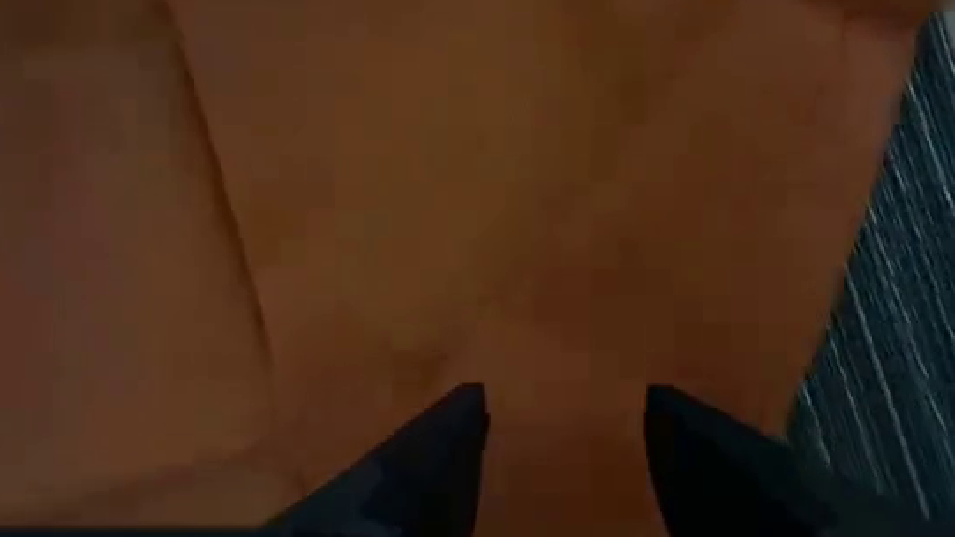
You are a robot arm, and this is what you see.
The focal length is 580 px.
Prompt: is the grey placemat @ (929, 320) more right than the gripper fingers
Response: yes

Prompt: To aim straight at the grey placemat @ (929, 320), how far up or down in the end effector's frame should the gripper travel (millimeters)?
Response: up: 12 millimeters

Prompt: Along the viewing direction, how far away is the grey placemat @ (929, 320) (millimeters)?
Response: roughly 117 millimeters

